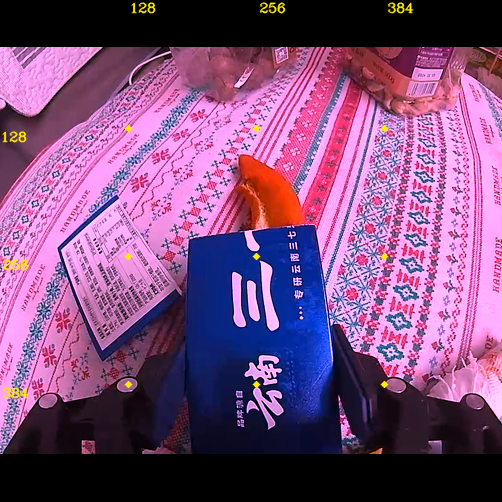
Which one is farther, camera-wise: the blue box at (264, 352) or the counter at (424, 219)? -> the counter
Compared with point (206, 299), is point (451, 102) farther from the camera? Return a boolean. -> true
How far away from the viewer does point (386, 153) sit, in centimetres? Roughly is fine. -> 18 cm
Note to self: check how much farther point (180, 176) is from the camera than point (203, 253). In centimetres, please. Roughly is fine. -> 8 cm
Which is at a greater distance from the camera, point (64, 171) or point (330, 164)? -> point (64, 171)
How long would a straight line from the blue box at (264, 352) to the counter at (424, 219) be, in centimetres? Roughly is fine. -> 14 cm
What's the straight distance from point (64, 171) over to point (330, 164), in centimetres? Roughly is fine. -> 24 cm
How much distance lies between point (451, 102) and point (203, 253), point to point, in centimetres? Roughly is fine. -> 27 cm
